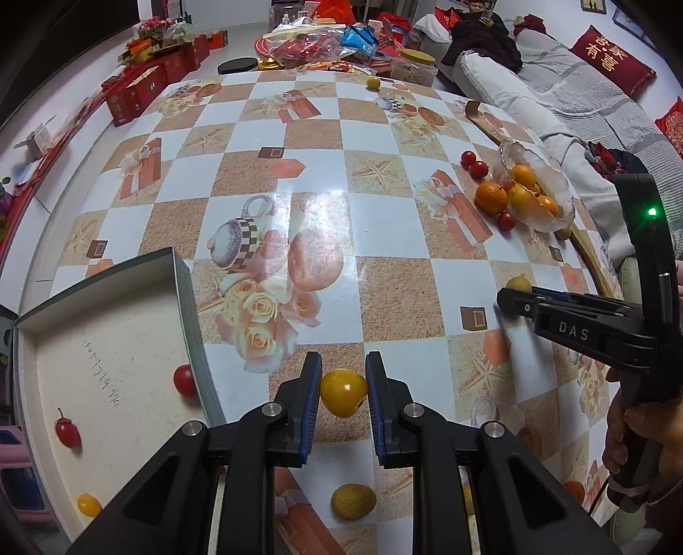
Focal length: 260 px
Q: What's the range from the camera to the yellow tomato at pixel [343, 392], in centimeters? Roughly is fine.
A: 11 cm.
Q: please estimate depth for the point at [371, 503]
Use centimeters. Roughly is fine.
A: 12 cm.
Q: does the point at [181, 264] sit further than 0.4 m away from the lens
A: No.
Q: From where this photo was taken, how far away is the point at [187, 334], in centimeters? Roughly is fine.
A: 13 cm.
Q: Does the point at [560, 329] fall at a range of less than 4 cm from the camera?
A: No.
